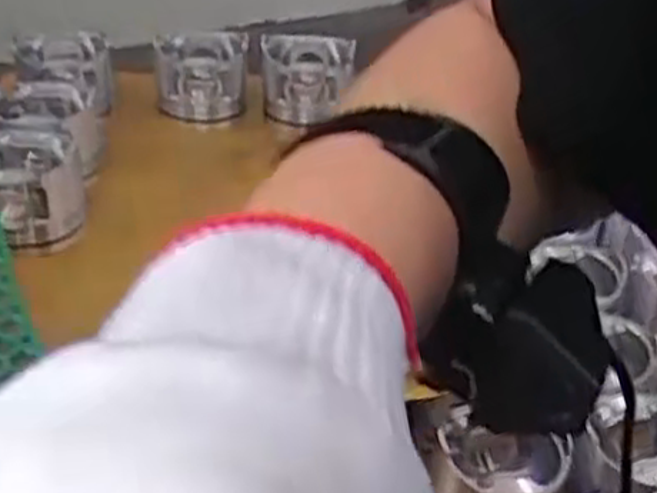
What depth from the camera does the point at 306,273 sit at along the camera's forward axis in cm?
19.4

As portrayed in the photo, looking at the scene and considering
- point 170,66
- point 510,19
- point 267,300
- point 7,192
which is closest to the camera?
point 267,300

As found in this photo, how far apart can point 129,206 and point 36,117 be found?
0.172m

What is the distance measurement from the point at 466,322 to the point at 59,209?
0.804 m

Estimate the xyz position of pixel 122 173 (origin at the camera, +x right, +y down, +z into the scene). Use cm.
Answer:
(-24.0, -8.5, 118.8)

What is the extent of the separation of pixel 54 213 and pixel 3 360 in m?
0.682

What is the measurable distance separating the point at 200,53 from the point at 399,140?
1.027m

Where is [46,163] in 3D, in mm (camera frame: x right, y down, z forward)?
(-286, -84, 1039)

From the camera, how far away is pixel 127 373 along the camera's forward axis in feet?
0.512

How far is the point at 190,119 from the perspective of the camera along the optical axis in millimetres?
1234

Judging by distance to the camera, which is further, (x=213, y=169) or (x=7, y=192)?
(x=213, y=169)

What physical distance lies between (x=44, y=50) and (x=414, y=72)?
3.304ft

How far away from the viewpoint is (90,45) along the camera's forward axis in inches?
48.77

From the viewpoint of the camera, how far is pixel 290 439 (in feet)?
0.478

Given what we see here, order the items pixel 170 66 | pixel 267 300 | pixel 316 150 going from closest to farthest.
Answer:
pixel 267 300 < pixel 316 150 < pixel 170 66

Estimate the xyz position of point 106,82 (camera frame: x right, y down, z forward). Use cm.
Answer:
(-25.7, -19.0, 118.5)

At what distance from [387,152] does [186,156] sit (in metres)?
1.000

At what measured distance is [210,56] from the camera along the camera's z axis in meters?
1.258

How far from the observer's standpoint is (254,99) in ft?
4.187

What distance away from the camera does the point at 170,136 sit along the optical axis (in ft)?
4.034

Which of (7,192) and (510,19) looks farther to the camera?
(7,192)

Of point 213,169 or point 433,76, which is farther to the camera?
point 213,169

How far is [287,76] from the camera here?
4.134 feet
